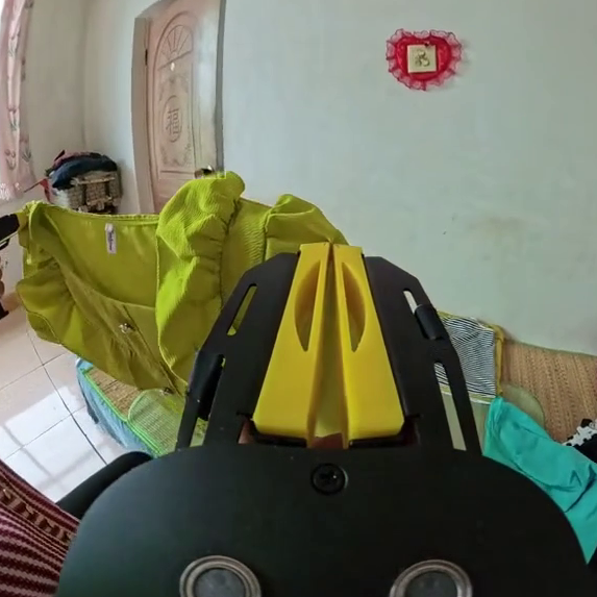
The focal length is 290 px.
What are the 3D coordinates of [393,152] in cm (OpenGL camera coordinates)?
(54.5, 83.9, -148.5)

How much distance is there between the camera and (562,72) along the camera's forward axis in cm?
75.9

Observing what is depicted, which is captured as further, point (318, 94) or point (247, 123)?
point (247, 123)

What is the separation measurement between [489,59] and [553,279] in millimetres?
1326

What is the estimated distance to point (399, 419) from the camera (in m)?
0.063

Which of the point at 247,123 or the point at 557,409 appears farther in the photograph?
the point at 247,123

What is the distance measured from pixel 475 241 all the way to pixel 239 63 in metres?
2.059

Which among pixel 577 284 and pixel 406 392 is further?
pixel 577 284

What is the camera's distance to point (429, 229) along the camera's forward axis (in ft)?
5.261

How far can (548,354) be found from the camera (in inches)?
59.08

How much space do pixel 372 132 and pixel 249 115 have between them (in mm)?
948

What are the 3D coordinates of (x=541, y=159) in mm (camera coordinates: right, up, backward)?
(1274, 689, -1066)

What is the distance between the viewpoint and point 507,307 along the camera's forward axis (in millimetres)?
1569

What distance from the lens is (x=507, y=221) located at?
1329mm

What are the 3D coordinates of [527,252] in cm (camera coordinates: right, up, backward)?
(132.8, 22.5, -134.5)

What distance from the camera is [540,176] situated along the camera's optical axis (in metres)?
1.113

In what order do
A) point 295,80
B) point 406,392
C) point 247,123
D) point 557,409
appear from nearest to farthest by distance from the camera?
point 406,392
point 557,409
point 295,80
point 247,123

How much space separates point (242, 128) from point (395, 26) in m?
1.288

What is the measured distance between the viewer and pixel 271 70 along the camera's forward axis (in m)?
1.582

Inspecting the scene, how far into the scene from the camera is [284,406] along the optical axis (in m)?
0.068

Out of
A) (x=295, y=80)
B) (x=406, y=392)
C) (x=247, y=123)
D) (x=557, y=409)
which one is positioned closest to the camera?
(x=406, y=392)

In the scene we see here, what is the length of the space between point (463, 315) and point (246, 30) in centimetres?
254.7

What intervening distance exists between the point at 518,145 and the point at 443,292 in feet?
3.349
